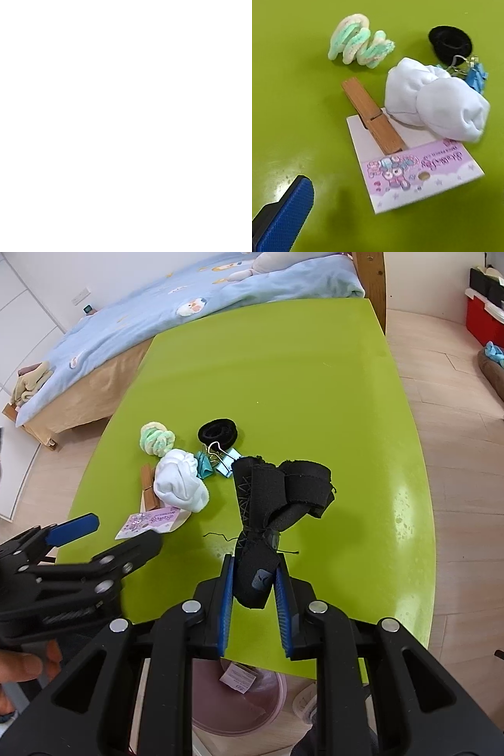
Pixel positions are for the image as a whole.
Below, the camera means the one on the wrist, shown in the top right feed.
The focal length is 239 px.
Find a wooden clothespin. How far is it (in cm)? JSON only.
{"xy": [372, 116], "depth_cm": 15.2}
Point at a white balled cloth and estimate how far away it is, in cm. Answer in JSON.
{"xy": [438, 99], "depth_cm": 13.3}
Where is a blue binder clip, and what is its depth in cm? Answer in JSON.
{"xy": [475, 78], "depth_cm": 18.1}
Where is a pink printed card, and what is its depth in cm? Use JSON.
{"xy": [423, 165], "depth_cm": 13.4}
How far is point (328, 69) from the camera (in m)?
0.177
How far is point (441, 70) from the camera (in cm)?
16.1
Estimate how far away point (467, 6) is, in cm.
22.9
